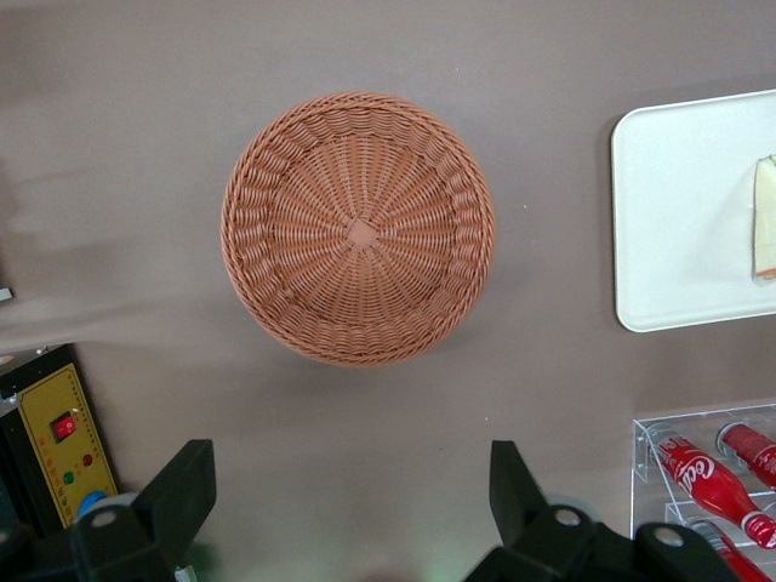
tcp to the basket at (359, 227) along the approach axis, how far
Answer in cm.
39.6 centimetres.

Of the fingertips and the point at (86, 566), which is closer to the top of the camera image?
The fingertips.

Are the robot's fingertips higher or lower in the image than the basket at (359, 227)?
Lower.

